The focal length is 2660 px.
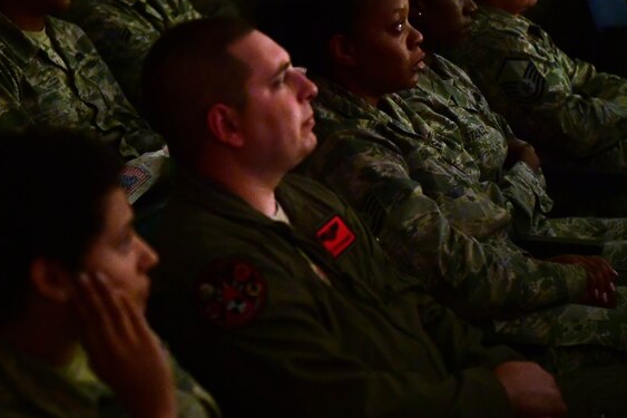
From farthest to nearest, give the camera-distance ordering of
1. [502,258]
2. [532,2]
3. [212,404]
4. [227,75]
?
[532,2]
[502,258]
[227,75]
[212,404]

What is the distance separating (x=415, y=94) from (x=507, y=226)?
0.51 metres

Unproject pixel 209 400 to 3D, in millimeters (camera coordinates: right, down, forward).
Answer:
(-119, 220, 3049)

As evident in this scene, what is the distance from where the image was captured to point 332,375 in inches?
129

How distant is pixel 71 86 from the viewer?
612cm

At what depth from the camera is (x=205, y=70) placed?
11.9 feet

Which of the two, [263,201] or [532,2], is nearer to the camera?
[263,201]

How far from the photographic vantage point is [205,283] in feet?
10.8

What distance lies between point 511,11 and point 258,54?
2.88 meters

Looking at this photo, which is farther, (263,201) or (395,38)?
(395,38)

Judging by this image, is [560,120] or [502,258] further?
[560,120]

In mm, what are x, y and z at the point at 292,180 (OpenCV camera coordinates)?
(-31, -43, 3943)

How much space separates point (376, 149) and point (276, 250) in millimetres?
936

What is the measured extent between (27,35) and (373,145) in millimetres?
1782

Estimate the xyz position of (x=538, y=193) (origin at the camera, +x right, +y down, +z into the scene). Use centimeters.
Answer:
(46, -3, 540)

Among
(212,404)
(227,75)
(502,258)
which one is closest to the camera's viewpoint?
(212,404)

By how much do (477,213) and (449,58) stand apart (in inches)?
61.6

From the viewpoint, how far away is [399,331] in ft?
12.3

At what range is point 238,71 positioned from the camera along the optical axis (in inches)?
142

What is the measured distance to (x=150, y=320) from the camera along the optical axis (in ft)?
11.0

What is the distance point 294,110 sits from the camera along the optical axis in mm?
3654

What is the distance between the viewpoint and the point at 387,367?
3582 mm

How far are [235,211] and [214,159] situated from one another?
0.41ft
